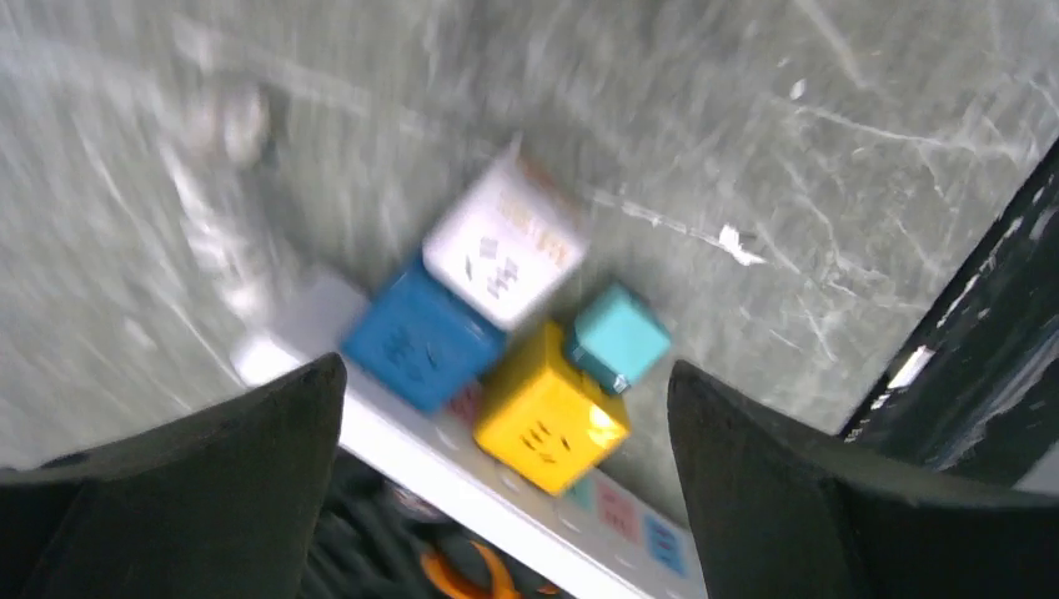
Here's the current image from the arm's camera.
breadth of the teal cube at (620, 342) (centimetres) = 4.6
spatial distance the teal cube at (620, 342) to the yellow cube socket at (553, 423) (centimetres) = 5.3
